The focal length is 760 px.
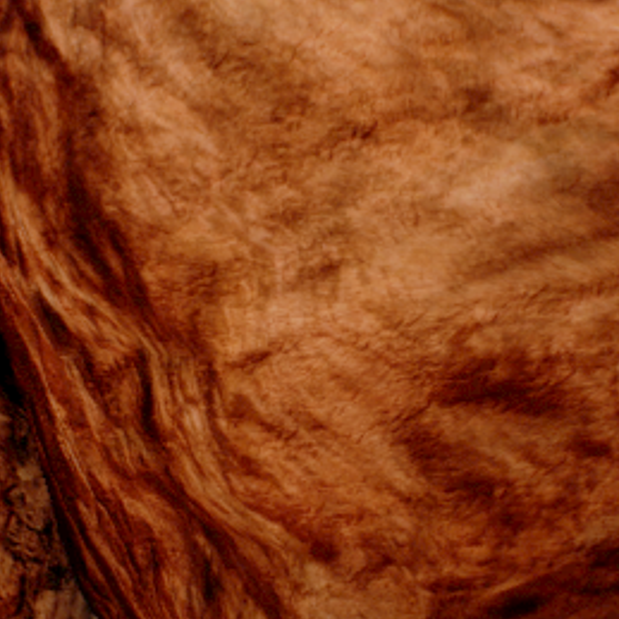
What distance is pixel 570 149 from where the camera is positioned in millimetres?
7331

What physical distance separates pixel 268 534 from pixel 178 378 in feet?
6.55

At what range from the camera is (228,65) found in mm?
7087

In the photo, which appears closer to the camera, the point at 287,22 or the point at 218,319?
the point at 287,22

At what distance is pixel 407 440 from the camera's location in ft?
24.4

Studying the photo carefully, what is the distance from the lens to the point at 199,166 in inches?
297

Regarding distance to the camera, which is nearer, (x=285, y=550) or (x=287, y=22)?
(x=287, y=22)

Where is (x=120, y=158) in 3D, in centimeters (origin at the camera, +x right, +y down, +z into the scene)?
(-185, -146, 790)

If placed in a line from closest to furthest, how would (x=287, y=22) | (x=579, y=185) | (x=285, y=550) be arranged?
(x=287, y=22) < (x=579, y=185) < (x=285, y=550)

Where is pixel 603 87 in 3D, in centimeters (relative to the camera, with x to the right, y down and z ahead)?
(277, -204, 719)

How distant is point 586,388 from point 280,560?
3873mm

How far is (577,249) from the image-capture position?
7022 mm

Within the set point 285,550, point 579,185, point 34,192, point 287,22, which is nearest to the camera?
point 287,22

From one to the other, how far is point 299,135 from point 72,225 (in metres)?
3.11

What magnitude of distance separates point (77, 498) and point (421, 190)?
7452 mm

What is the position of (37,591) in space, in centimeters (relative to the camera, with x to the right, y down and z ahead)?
(-475, 500, 1336)

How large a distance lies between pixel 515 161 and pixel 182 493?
540cm

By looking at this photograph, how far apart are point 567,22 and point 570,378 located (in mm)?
3367

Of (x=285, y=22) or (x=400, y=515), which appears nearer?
(x=285, y=22)

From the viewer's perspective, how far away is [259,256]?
25.0 feet

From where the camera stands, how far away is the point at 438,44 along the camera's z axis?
6975mm

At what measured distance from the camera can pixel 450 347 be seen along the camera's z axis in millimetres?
7010

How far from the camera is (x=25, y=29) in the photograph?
894cm
